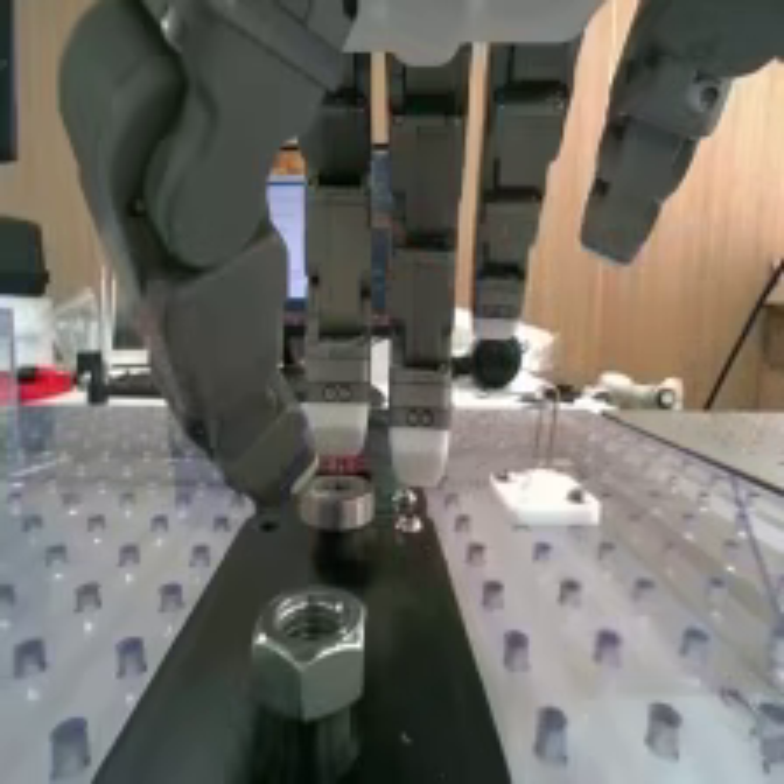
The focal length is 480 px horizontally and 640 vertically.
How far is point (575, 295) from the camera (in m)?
2.577
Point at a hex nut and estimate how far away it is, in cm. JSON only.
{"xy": [309, 645], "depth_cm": 7.5}
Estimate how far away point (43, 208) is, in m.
2.533
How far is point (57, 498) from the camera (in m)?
0.210
